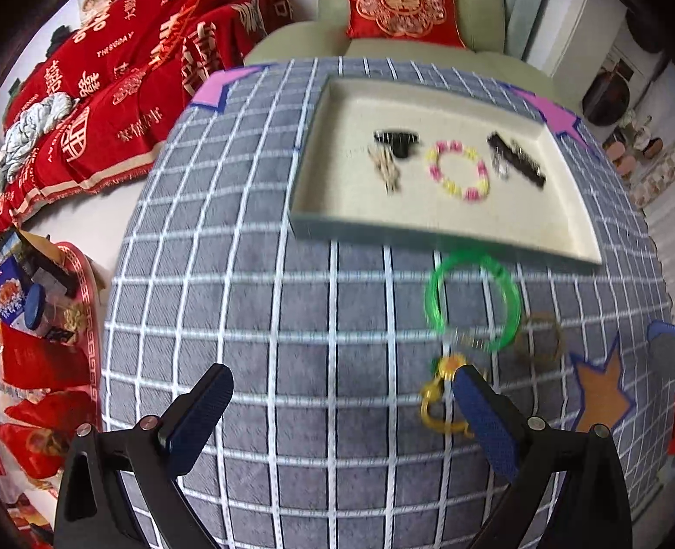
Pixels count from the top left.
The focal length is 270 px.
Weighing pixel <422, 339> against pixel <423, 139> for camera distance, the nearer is pixel <422, 339>.
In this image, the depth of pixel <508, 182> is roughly 222 mm.
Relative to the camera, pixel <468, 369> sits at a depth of 97 mm.
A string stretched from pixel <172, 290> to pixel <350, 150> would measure 200 mm.
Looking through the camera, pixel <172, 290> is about 186 mm away.
